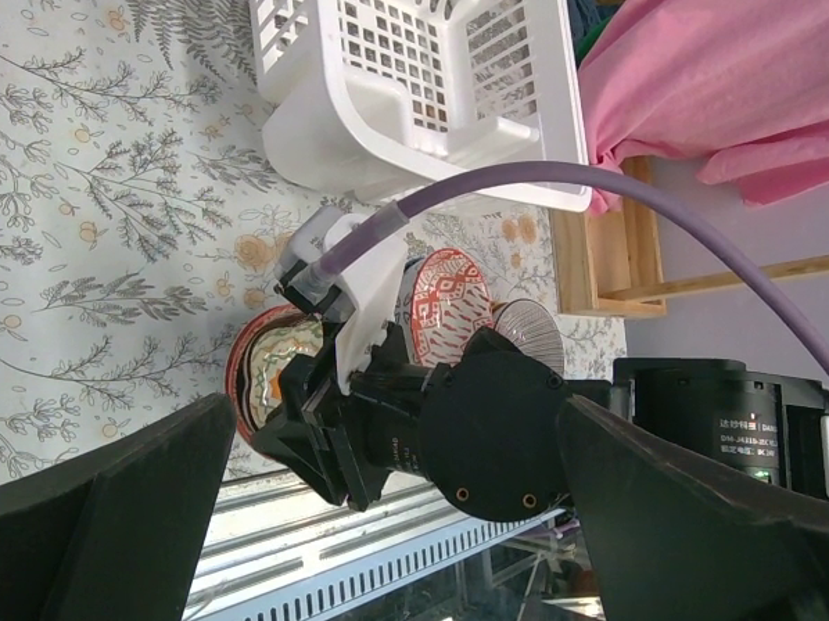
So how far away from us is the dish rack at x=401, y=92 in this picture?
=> 16.7in
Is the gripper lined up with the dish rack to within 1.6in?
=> nope
